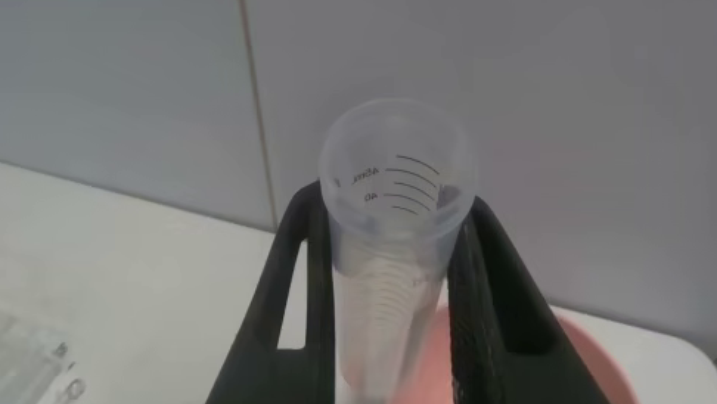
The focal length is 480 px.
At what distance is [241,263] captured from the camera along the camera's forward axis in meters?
0.440

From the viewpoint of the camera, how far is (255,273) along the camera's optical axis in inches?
17.00

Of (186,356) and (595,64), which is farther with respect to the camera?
(186,356)

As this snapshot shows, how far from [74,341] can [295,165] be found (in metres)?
0.230

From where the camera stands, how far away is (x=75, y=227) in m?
0.465

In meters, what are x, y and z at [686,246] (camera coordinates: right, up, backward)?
(0.228, -0.031, -0.334)

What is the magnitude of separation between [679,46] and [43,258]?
1.686 ft

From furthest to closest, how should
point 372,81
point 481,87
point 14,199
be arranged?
point 14,199 > point 372,81 > point 481,87

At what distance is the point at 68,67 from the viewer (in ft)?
1.295

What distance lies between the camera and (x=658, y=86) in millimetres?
267

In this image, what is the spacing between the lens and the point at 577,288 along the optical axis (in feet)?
1.293

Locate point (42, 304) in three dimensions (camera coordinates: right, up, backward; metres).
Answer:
(-0.274, -0.089, -0.402)

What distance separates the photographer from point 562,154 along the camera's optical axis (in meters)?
0.314

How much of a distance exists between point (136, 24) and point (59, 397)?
11.06 inches

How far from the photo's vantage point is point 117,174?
1.578 feet

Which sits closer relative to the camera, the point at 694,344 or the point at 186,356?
the point at 186,356

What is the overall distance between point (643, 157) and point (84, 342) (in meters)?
0.430
